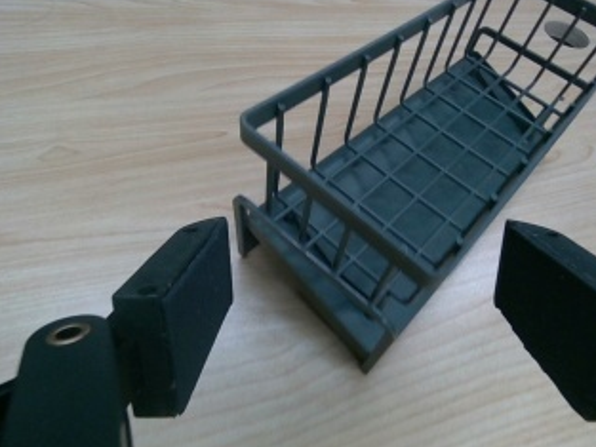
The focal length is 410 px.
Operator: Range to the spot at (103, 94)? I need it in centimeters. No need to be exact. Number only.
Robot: 30
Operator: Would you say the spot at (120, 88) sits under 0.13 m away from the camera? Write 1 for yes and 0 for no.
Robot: 0
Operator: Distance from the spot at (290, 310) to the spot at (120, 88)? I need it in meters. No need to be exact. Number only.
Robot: 0.20
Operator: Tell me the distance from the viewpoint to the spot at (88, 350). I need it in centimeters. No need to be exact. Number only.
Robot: 6
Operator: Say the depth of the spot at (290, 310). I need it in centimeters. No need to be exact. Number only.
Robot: 22
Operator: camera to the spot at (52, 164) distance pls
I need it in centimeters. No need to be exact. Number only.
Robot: 26
